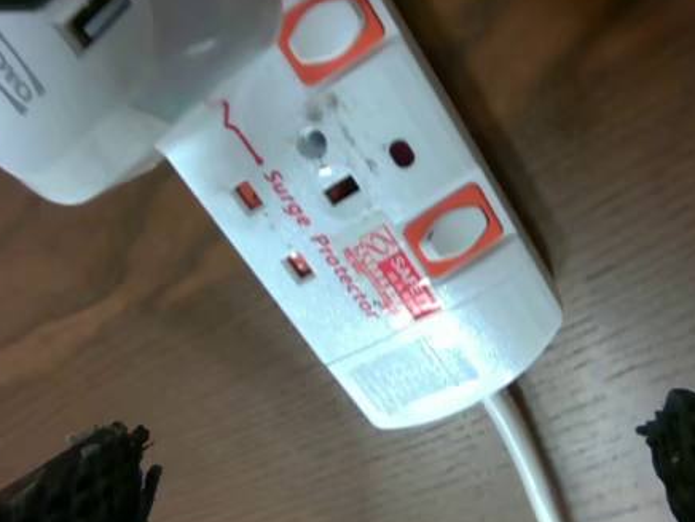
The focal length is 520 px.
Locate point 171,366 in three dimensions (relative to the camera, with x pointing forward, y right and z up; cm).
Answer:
(20.0, -6.6, -4.0)

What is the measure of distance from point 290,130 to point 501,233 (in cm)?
5.6

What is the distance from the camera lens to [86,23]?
88mm

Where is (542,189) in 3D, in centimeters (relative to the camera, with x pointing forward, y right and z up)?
(13.8, 5.3, 2.0)

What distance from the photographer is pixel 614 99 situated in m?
0.12

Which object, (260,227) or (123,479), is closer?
(123,479)

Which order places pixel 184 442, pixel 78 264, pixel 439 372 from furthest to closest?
1. pixel 184 442
2. pixel 78 264
3. pixel 439 372

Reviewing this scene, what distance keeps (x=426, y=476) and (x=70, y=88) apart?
168mm

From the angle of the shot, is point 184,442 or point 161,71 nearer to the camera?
point 161,71

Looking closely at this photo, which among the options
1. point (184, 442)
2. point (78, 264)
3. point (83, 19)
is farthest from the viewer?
point (184, 442)

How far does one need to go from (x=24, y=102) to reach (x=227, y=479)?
172mm

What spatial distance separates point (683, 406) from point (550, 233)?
6.9 cm

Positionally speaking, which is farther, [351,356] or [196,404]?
[196,404]

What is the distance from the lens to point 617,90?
123mm

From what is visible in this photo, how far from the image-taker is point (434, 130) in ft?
0.39

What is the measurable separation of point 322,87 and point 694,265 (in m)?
0.11

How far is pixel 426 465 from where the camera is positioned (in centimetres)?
19.0

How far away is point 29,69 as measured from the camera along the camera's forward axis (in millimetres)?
95

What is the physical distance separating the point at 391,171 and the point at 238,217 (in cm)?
4.2

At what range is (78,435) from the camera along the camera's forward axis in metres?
0.23

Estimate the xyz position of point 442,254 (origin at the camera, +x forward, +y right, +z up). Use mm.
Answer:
(125, 23, 2)

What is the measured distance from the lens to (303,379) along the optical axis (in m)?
0.19

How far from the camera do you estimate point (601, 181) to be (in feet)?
0.44
